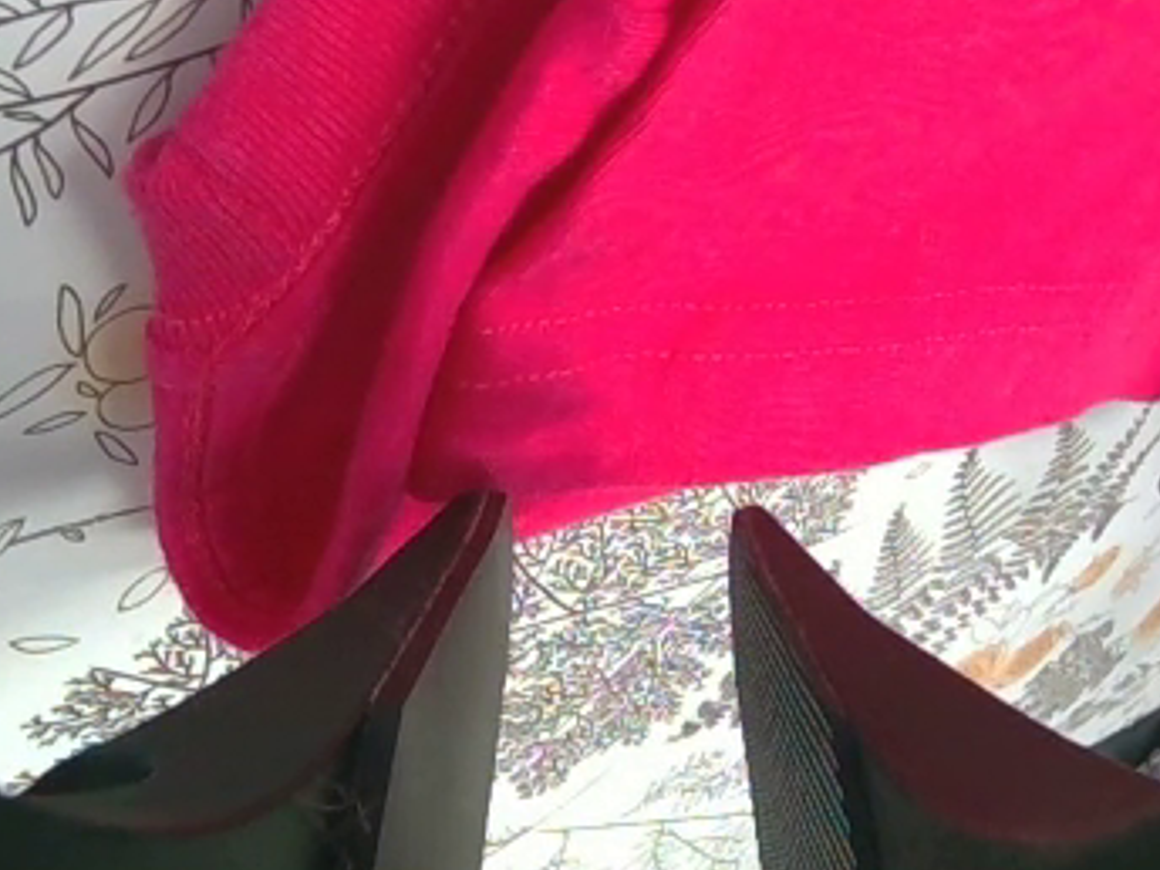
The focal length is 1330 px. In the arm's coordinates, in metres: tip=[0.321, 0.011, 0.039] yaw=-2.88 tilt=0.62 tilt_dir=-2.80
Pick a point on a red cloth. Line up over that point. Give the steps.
Red cloth: pixel (854, 8)
Spot straight below the gripper: (558, 466)
Error right in the image ≈ 0.039 m
Error up in the image ≈ 0.046 m
Image right, in the arm's axes = (cos(yaw), sin(yaw)) = (cos(-2.88), sin(-2.88)) = (-0.966, -0.259)
Image up, in the arm's axes = (-sin(yaw), cos(yaw)) = (0.259, -0.966)
Move = error right × image right + error up × image up = 0.039 × (-0.966, -0.259) + 0.046 × (0.259, -0.966) = (-0.026, -0.055) m
New position = tip + move = (0.321, 0.011) + (-0.026, -0.055) = (0.295, -0.044) m
Distance to move = √((-0.026)² + (-0.055)²) = 0.061 m
Lined up before the move (within 0.02 m)? 0.061 ≥ 0.02, so no
